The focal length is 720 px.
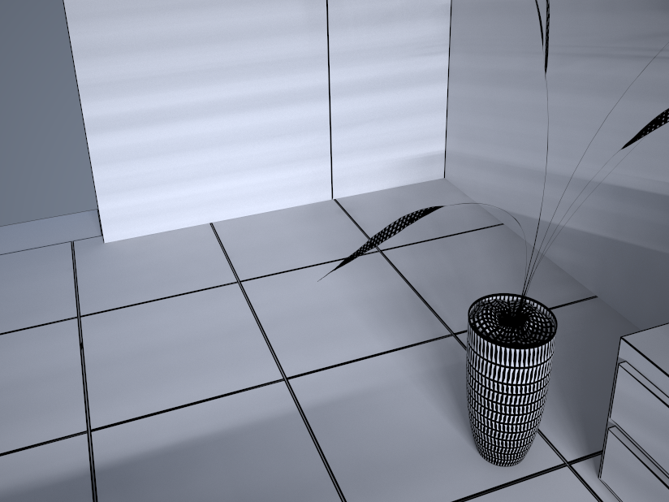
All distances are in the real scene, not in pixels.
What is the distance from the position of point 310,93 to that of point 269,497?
1.77 metres

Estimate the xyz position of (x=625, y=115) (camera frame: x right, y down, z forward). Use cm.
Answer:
(95, -44, 233)

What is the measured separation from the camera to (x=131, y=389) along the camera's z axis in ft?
7.59

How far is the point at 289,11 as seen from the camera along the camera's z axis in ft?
9.55

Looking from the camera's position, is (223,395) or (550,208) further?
(550,208)

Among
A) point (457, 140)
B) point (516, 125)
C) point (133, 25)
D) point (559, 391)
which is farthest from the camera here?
point (457, 140)

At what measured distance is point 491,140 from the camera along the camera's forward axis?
3.12 metres

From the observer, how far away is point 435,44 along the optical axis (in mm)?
3234

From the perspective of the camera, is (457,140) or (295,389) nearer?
(295,389)

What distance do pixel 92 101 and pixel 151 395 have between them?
48.2 inches

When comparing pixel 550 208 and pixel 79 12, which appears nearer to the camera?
pixel 79 12

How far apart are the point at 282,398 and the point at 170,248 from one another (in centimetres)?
106

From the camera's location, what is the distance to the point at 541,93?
8.91 ft

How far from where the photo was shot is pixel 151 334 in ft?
8.37

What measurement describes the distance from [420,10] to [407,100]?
1.39 feet

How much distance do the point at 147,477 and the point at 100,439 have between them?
0.22 meters

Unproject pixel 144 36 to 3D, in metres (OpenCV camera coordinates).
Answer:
(-0.76, -0.85, 2.75)

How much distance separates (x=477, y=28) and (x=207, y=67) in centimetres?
117

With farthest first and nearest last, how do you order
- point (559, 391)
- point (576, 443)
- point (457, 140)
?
1. point (457, 140)
2. point (559, 391)
3. point (576, 443)

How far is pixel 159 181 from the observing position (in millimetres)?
3068

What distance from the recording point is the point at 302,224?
3222 mm

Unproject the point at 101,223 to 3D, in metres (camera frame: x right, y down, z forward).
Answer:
(-1.00, -0.12, 3.06)

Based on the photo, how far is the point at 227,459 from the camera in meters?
2.07
